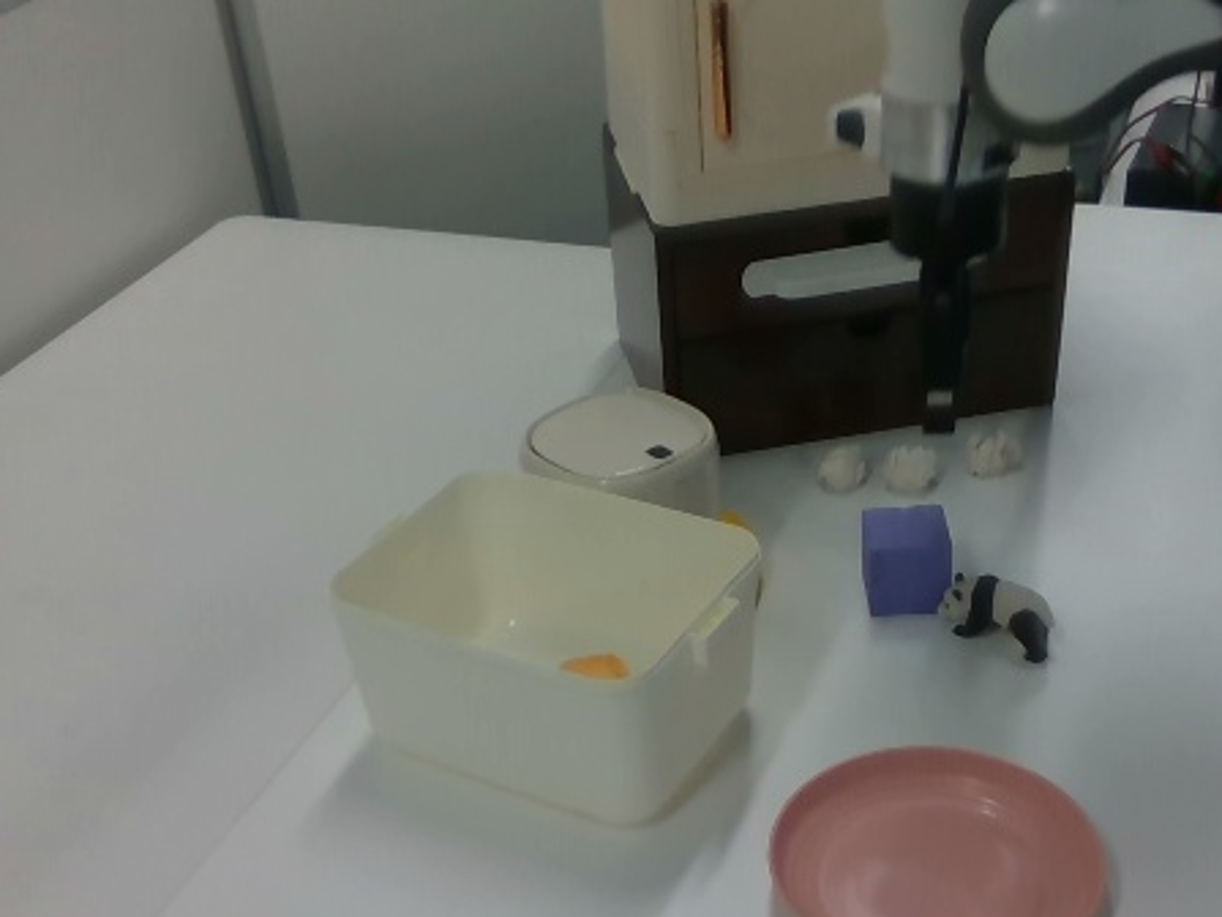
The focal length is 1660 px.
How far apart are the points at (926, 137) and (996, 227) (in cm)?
8.2
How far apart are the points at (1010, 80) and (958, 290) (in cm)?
19.8
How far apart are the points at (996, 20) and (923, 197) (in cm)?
17.2
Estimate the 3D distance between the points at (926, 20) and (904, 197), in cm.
11.5
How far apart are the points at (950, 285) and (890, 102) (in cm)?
12.2
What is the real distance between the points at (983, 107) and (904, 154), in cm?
10.9
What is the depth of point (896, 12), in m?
0.992
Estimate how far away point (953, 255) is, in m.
1.062
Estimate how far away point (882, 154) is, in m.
1.063
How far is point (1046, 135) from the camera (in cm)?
91.1
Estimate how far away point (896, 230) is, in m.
1.079
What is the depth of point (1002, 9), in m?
0.881
